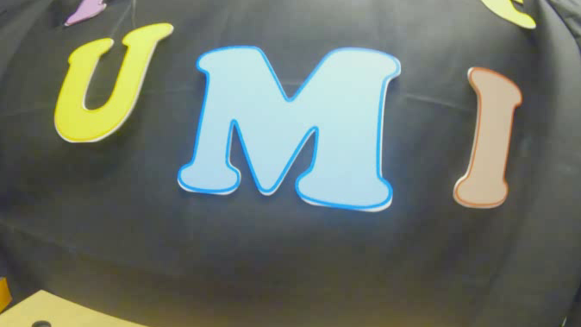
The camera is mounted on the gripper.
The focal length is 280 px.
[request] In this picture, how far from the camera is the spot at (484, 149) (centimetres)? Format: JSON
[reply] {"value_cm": 41.0}
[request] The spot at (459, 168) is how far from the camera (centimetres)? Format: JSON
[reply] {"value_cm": 41.5}
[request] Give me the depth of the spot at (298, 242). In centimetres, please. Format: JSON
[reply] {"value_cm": 42.4}
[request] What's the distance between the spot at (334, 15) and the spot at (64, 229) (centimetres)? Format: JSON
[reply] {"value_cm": 73.2}
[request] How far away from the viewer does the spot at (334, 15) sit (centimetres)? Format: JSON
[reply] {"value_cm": 44.7}
